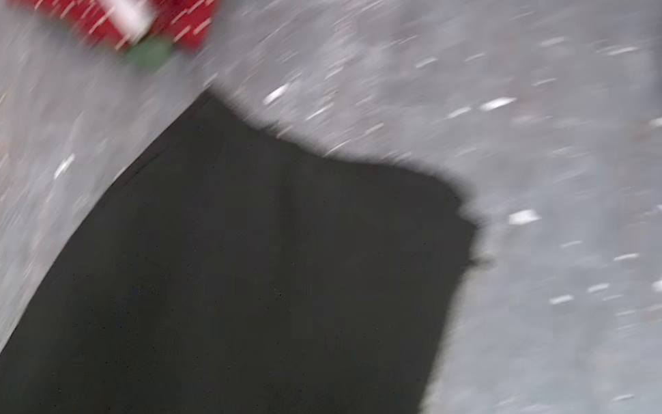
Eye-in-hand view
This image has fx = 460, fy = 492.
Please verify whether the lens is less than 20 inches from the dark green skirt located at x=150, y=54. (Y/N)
Y
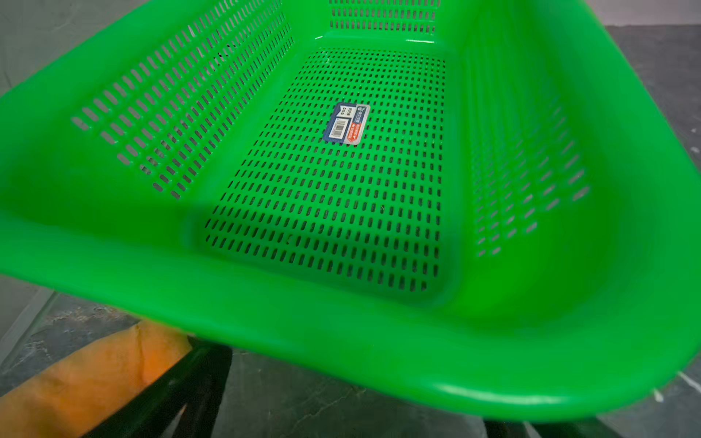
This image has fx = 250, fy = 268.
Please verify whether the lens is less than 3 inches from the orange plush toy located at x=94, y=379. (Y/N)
N
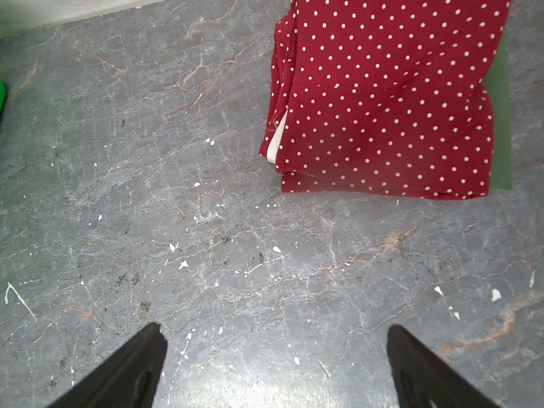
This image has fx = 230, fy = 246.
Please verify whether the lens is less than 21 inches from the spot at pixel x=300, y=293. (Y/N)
Y
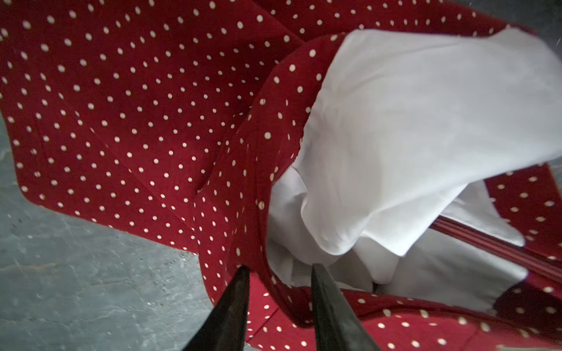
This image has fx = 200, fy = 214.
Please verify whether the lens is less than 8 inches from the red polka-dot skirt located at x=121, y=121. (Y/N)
Y
